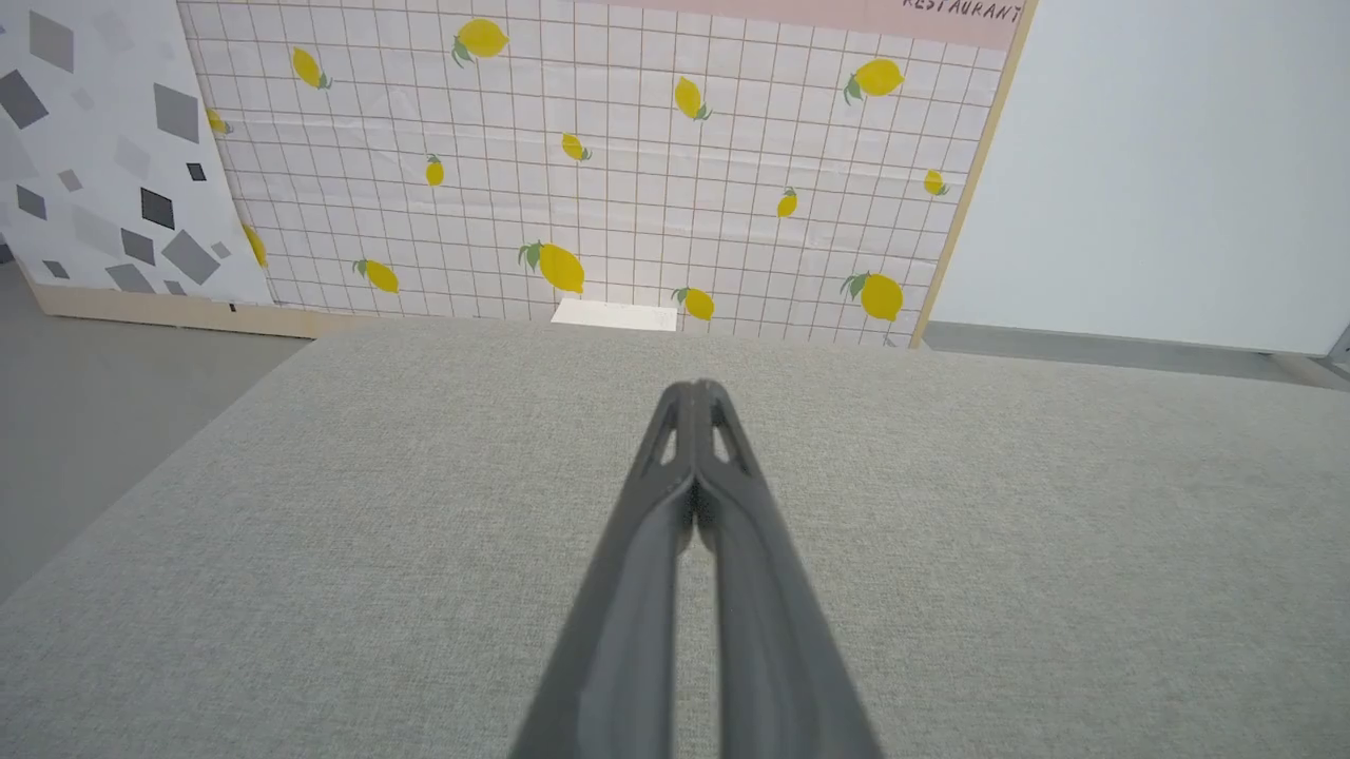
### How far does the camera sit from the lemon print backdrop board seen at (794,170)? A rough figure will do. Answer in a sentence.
From where the picture was taken, the lemon print backdrop board seen at (794,170) is about 0.85 m away.

